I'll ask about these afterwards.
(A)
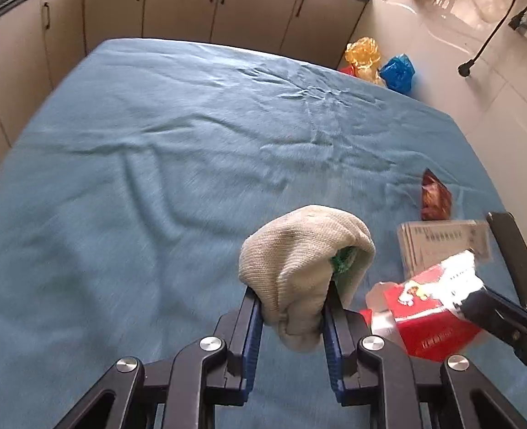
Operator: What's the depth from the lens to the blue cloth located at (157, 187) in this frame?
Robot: It's 224 mm away.
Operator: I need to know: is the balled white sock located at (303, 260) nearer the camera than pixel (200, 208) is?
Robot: Yes.
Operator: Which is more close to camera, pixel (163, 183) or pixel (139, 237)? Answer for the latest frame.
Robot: I'd say pixel (139, 237).
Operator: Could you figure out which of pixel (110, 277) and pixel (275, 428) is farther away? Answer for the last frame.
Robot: That would be pixel (110, 277).
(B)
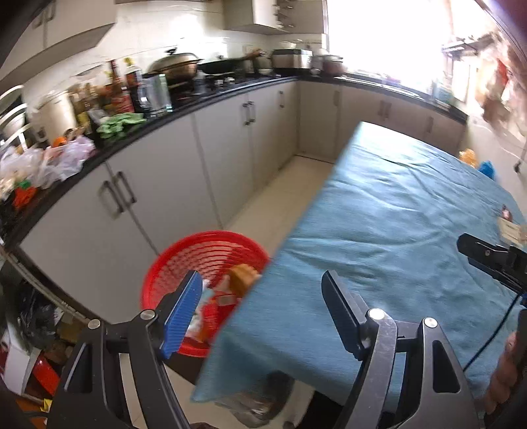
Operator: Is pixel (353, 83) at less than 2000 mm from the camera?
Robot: Yes.
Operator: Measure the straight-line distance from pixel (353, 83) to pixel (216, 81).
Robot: They're about 1017 mm apart.
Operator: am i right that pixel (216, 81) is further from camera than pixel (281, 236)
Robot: No.
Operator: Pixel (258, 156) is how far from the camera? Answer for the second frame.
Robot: I'd estimate 1258 mm.
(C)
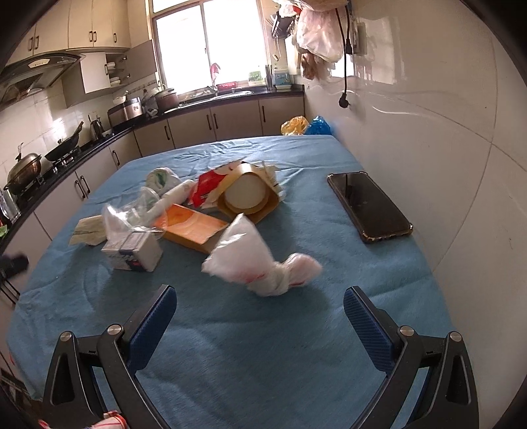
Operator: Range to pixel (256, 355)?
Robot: It's roughly 139 mm from the lens.
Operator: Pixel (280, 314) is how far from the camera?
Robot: Pixel (280, 314) sits about 166 mm away.
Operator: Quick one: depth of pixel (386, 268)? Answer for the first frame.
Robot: 229 mm from the camera.
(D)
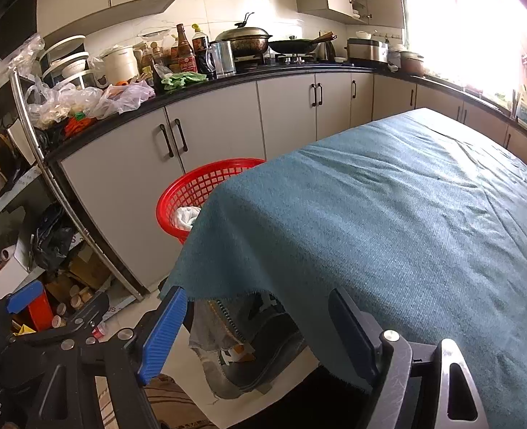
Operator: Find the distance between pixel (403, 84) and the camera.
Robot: Approximately 1155 mm.
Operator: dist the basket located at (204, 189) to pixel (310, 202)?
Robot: I get 276 mm.
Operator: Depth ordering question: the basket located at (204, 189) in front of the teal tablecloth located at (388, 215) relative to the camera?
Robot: No.
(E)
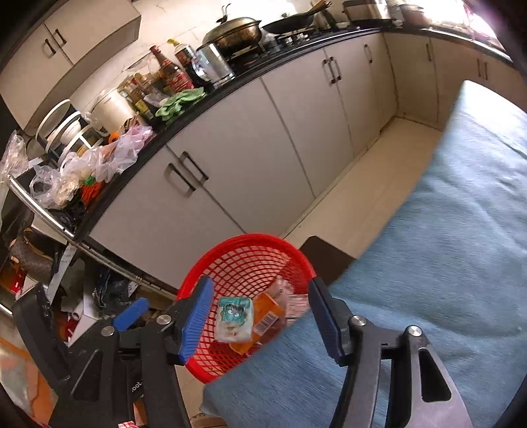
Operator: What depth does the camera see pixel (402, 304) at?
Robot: About 96 mm from the camera.
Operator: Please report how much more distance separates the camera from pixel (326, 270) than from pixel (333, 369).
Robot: 282 mm.
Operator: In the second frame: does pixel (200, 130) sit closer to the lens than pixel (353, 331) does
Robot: No.
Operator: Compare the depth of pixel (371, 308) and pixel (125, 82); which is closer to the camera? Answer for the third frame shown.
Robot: Pixel (371, 308), I think.
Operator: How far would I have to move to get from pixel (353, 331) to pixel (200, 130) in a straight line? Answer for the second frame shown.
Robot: 863 mm
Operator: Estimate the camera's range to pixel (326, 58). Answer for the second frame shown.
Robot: 1352 mm.
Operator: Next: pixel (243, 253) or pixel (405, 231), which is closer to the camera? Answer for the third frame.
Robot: Pixel (243, 253) is nearer.
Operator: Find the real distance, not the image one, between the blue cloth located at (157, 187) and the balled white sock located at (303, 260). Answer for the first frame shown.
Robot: Somewhere around 168 mm.
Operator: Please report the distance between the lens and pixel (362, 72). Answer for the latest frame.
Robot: Pixel (362, 72) sits about 764 mm away.
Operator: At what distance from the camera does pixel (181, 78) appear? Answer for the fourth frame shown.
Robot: It's about 682 mm away.
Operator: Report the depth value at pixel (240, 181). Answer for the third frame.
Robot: Roughly 245 mm.
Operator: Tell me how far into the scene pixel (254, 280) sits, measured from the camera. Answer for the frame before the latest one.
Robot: 221 mm, roughly.
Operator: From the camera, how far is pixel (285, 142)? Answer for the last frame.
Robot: 752 mm.
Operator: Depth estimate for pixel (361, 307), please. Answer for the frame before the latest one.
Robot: It's about 109 mm away.
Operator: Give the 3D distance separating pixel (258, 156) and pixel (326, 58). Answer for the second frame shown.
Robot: Estimated: 1231 mm.
